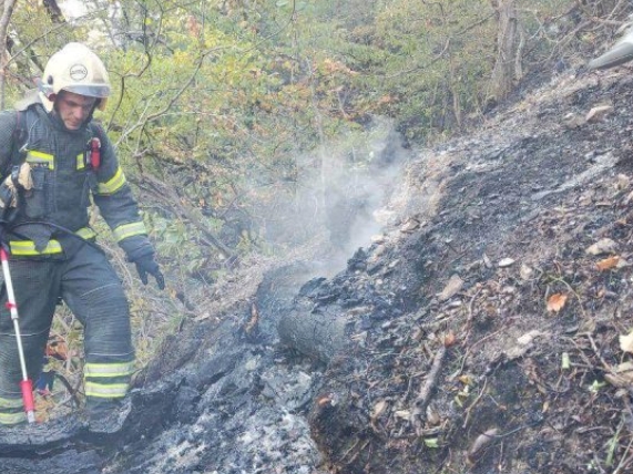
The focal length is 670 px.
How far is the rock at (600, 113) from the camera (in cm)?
450.8
